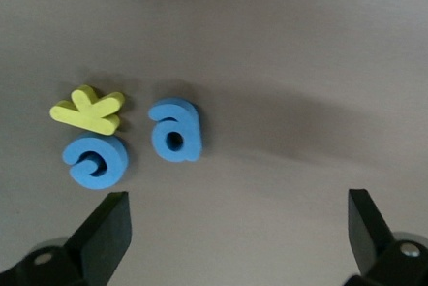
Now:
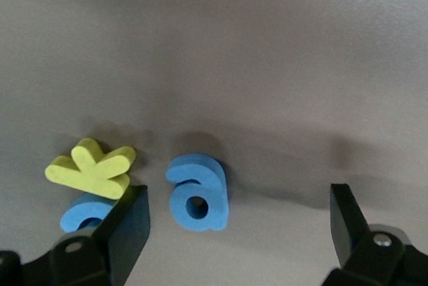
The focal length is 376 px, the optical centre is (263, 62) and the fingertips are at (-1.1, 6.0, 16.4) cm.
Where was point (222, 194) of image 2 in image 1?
[196, 130]
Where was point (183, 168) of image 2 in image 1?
[163, 107]
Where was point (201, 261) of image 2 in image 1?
[179, 189]
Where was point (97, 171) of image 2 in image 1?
[92, 111]
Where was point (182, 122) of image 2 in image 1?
[166, 73]
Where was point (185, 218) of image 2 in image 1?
[164, 150]
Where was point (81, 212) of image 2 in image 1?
[80, 147]
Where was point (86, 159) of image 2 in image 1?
[84, 100]
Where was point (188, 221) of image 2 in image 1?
[167, 153]
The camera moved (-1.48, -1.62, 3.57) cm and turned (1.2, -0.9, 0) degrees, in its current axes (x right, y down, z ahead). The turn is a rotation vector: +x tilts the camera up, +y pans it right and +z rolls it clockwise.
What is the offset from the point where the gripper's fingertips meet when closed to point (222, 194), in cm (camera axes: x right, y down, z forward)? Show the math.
Match in image 1: (196, 130)
Lens distortion: small
With the camera's turn undone = (196, 130) rotated by (-1.2, 0.9, 0) degrees = (202, 138)
Disparity in y = 138 − 194 = -56 px
Pixels from centre = 138 − 62 = 76 px
Depth = (focal length × move down − pixels from centre × move ahead) ÷ disparity = (376 × (-1.62) − 76 × 3.57) ÷ (-56) = (-609.12 − 271.32) ÷ (-56) = -880.44 ÷ (-56) = 15.7 cm
Right of the camera = (x − centre x) × depth ÷ focal length = (222 − 263) × 15.7 ÷ 376 = -1.7 cm
Down from the camera = (y − centre y) × depth ÷ focal length = (194 − 62) × 15.7 ÷ 376 = 5.5 cm
From the fingertips = (right, down, depth) − fingertips = (-1.7, 5.5, 15.7) − (-1.1, 6.0, 16.4) = (-0.6, -0.5, -0.7) cm
Between the fingers? yes
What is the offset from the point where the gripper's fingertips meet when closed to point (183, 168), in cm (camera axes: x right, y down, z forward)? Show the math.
Match in image 1: (163, 107)
Lens distortion: small
With the camera's turn undone = (163, 107) rotated by (-1.2, 0.9, 0) degrees = (169, 115)
Disparity in y = 115 − 168 = -53 px
Pixels from centre = 115 − 62 = 53 px
Depth = (focal length × move down − pixels from centre × move ahead) ÷ disparity = (376 × (-1.62) − 53 × 3.57) ÷ (-53) = (-609.12 − 189.21) ÷ (-53) = -798.33 ÷ (-53) = 15.1 cm
Right of the camera = (x − centre x) × depth ÷ focal length = (183 − 263) × 15.1 ÷ 376 = -3.2 cm
Down from the camera = (y − centre y) × depth ÷ focal length = (168 − 62) × 15.1 ÷ 376 = 4.3 cm
From the fingertips = (right, down, depth) − fingertips = (-3.2, 4.3, 15.1) − (-1.1, 6.0, 16.4) = (-2.1, -1.7, -1.3) cm
Between the fingers? no
